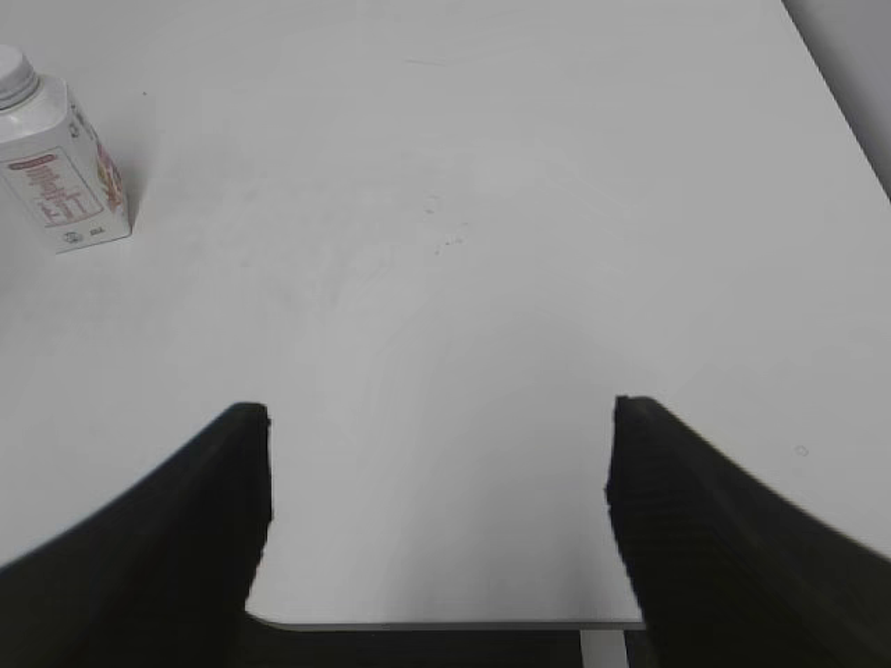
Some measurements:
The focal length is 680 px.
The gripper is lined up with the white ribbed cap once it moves 220 millimeters left and 32 millimeters up.
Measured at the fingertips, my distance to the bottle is 370 millimeters.
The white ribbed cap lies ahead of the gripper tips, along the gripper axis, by 293 millimeters.
